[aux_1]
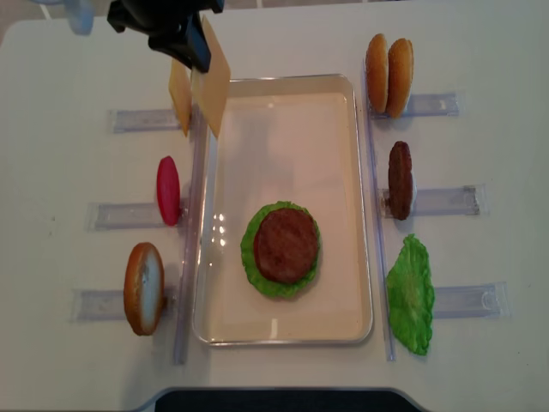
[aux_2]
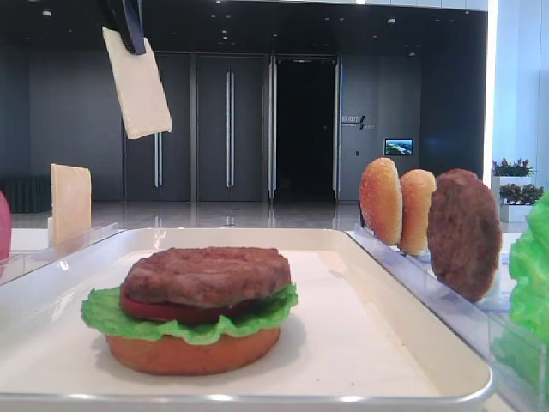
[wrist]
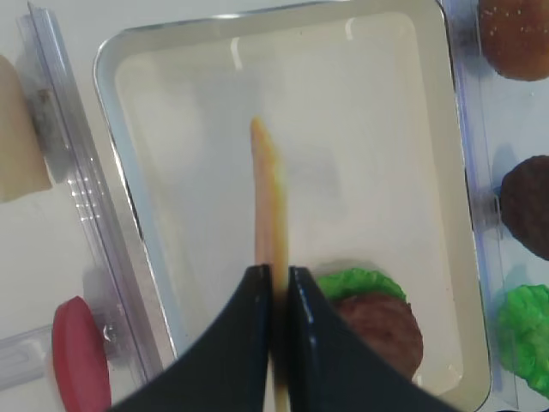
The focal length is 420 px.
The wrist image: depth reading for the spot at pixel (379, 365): 7.1 centimeters
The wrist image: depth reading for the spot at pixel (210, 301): 31.8 centimeters
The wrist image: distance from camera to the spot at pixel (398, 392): 6.2 centimeters
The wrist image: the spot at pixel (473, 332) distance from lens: 37.4 centimeters
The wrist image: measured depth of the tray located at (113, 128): 28.4 centimeters
